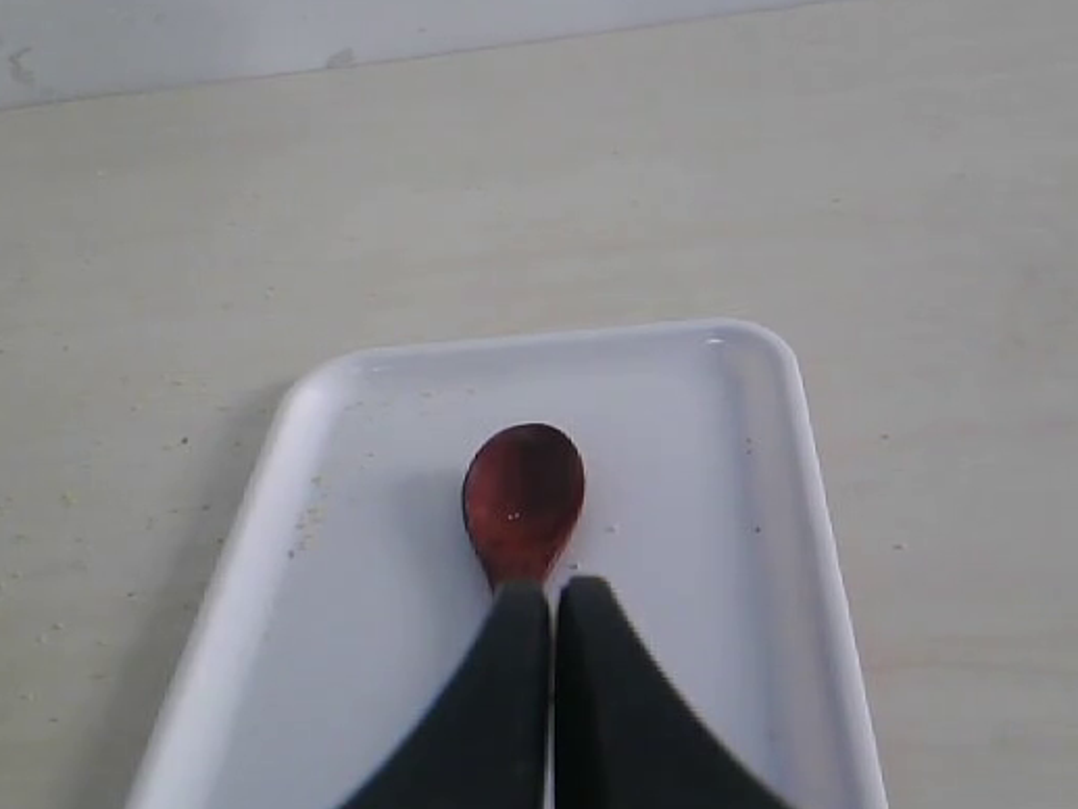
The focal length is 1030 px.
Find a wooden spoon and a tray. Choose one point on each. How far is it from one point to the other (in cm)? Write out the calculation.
Wooden spoon: at (526, 497), depth ≈ 33.4 cm
Tray: at (313, 609), depth ≈ 33.2 cm
Offset in the image plane ≈ 7.7 cm
Depth offset = 33.4 - 33.2 = 0.2 cm
Straight-line distance = √(offset in the image plane² + depth offset²) = √(7.7² + 0.2²) = 7.7 cm
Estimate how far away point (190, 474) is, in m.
0.392
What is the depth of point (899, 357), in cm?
37.9
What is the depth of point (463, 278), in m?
0.464
